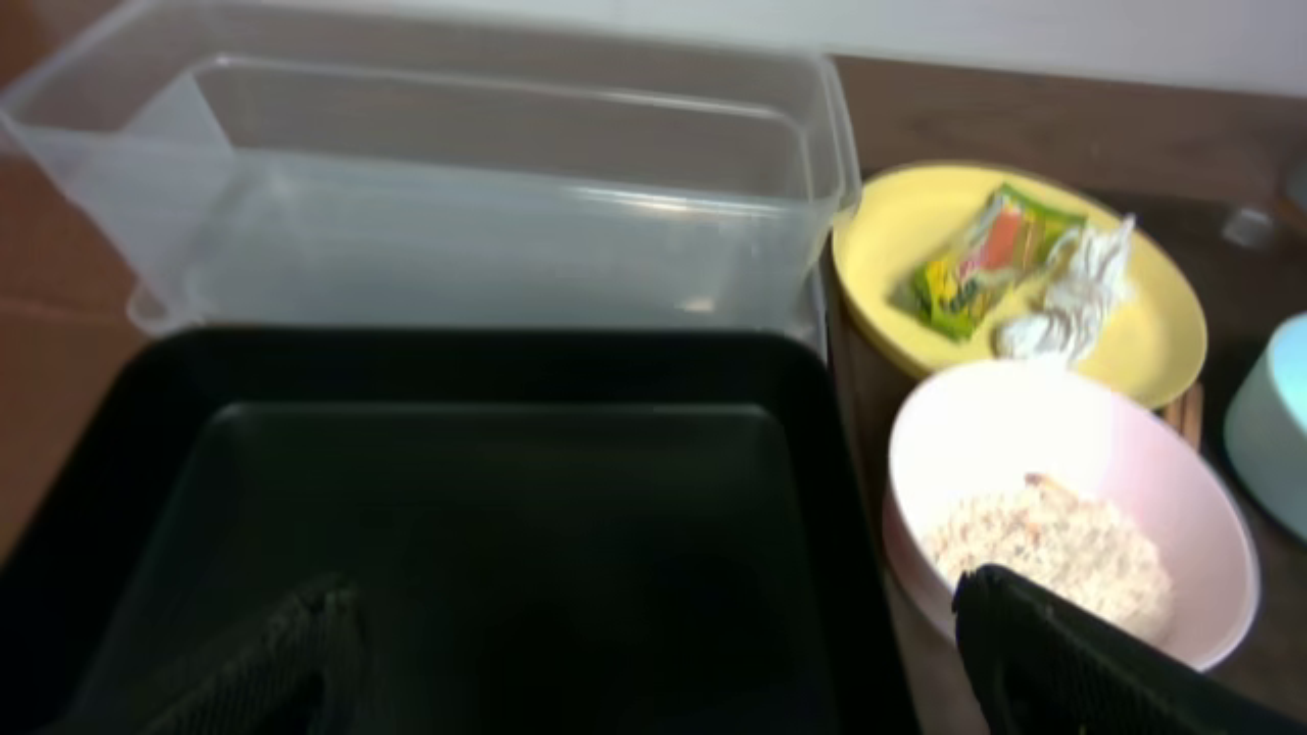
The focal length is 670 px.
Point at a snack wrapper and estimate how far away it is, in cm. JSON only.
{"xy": [1018, 231], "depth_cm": 37.4}
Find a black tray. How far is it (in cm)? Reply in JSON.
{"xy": [574, 493], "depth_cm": 26.7}
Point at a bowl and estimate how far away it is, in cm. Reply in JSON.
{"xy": [1005, 419], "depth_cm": 27.5}
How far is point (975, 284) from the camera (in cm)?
34.9
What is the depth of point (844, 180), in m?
0.25
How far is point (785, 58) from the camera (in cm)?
31.2
